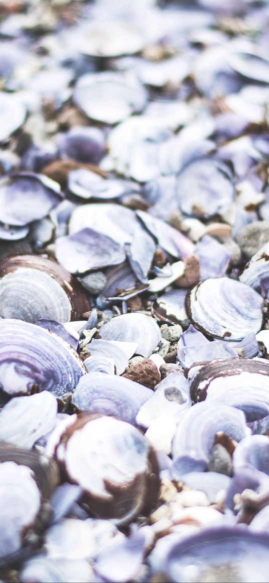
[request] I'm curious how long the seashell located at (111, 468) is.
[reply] 0.030 m end to end.
